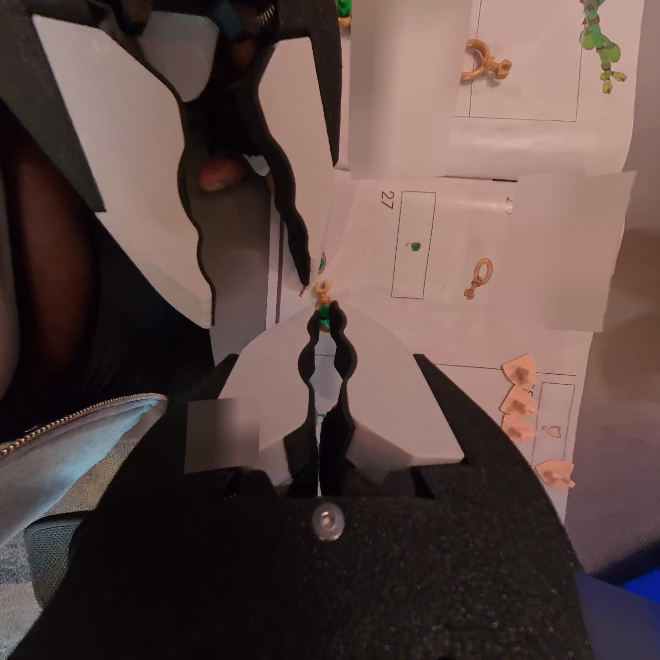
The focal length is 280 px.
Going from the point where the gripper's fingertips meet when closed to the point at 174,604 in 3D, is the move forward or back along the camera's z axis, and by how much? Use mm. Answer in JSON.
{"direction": "back", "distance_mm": 103}

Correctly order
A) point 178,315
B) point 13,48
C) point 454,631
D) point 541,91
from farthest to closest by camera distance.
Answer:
1. point 178,315
2. point 541,91
3. point 13,48
4. point 454,631

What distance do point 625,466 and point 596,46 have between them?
0.22 metres

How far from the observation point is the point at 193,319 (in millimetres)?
118

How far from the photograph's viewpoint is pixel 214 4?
0.08 metres

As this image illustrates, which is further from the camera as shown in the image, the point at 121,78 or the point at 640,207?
the point at 640,207

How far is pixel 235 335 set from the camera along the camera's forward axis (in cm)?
16.0

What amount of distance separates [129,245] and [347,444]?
92 mm

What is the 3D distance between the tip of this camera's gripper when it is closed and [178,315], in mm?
192

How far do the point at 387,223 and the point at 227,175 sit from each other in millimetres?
84

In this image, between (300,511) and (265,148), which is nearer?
(300,511)

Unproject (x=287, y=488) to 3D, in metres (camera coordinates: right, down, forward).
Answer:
(-0.024, 0.089, 0.156)

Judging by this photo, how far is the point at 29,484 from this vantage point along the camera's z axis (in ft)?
0.53

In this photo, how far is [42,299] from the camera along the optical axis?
0.18 m

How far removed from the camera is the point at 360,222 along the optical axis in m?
0.15

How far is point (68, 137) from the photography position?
7.2 cm

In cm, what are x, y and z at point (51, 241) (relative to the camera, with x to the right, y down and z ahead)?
(-18.5, -5.9, 18.4)

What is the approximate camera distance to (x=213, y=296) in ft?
0.38

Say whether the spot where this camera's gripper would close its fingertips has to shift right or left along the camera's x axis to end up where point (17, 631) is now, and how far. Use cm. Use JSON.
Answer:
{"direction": "left", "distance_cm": 111.3}

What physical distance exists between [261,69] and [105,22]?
0.136ft

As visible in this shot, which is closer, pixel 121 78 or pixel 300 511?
pixel 300 511

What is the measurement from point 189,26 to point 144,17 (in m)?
0.03

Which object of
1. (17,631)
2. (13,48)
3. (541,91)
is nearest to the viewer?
(13,48)

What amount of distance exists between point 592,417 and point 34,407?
0.35 m

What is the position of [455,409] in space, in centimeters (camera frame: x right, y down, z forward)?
(3.4, 2.2, 7.5)

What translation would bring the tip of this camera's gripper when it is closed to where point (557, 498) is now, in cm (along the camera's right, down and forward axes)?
(13.0, 10.6, 1.4)

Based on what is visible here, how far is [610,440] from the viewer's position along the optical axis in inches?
6.04
